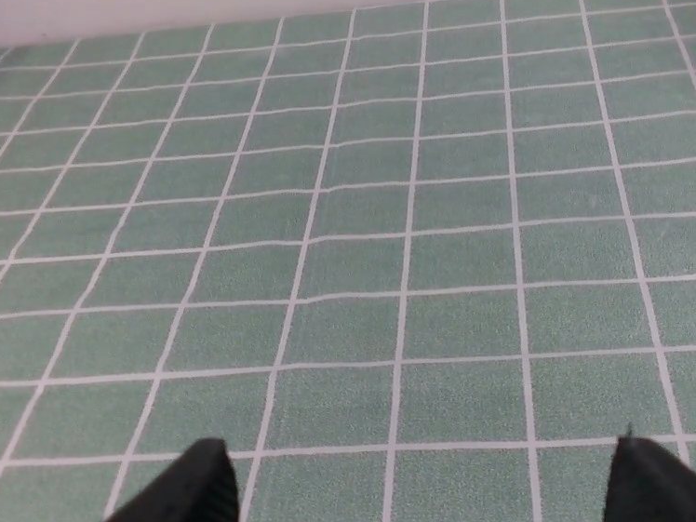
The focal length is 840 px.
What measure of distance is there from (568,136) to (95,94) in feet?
0.907

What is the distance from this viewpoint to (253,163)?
1.403ft

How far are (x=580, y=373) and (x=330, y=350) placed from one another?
0.093 meters

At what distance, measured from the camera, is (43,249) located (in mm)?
397

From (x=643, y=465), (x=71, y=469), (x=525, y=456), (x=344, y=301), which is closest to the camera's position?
(x=643, y=465)

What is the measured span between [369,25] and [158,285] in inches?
9.54

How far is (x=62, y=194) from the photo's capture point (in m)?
0.430

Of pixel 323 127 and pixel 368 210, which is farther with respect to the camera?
pixel 323 127

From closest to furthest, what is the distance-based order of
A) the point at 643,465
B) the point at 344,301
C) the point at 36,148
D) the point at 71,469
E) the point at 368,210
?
the point at 643,465 < the point at 71,469 < the point at 344,301 < the point at 368,210 < the point at 36,148

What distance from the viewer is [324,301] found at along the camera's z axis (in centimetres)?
34.1

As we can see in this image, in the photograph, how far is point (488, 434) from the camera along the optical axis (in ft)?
0.910

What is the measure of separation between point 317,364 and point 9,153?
248 millimetres

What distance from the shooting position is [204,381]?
31.7 centimetres

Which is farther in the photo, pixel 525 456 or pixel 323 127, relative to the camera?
pixel 323 127

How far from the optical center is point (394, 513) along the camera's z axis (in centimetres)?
26.0

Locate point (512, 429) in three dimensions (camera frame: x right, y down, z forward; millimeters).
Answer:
(55, 57, 277)

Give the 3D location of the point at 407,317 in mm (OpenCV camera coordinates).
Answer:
(23, 22, 326)

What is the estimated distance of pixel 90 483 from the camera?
289 mm

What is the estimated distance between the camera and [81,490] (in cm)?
28.7

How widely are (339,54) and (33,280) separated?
22.3 cm

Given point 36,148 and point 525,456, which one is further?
point 36,148

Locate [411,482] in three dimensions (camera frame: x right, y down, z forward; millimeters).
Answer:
(21, 71, 268)

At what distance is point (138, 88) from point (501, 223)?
0.253 m
